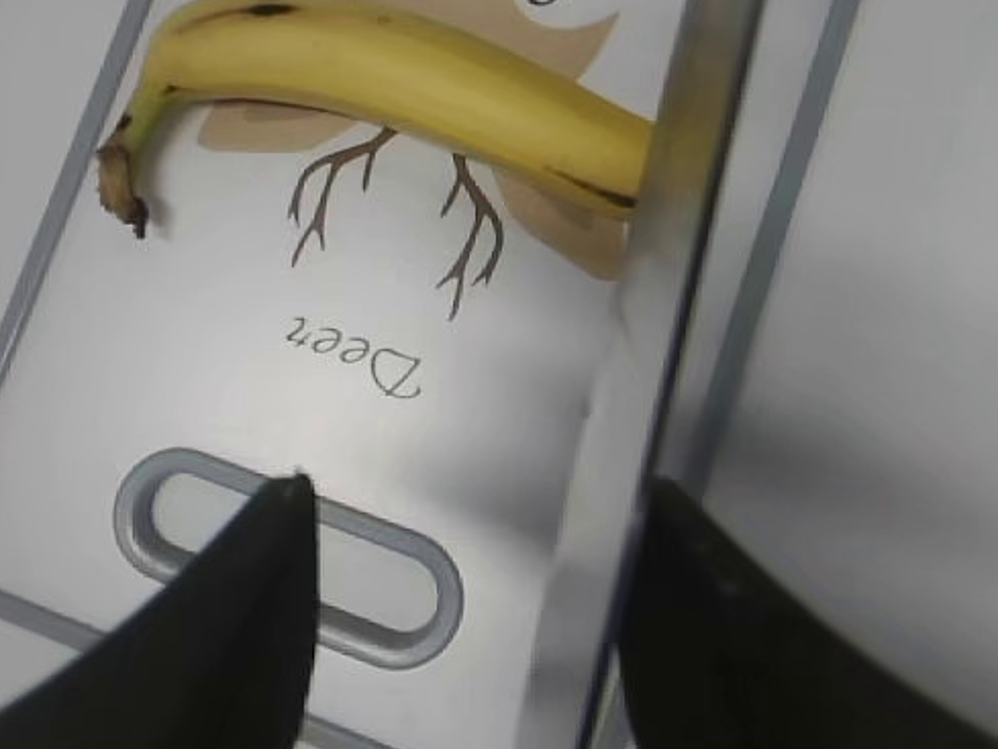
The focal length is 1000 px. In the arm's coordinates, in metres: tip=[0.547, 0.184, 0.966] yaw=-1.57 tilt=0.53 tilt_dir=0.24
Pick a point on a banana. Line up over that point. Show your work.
Banana: at (358, 60)
Where the gripper would land: (539, 485)
Offset right in the image: about -0.051 m
Offset up in the image: about 0.122 m
Image right, in the arm's axes = (cos(yaw), sin(yaw)) = (cos(-1.57), sin(-1.57)) = (0.001, -1.000)
Image up, in the arm's axes = (-sin(yaw), cos(yaw)) = (1.000, 0.001)
Move = offset right * image right + offset up * image up = -0.051 * (0.001, -1.000) + 0.122 * (1.000, 0.001) = (0.122, 0.051) m
Goal = tip + move = (0.547, 0.184) + (0.122, 0.051) = (0.669, 0.235) m
Distance to move = sqrt(0.122^2 + 0.051^2) = 0.132 m
Lined up before the move (within 0.02 m)? 0.132 >= 0.02, so no
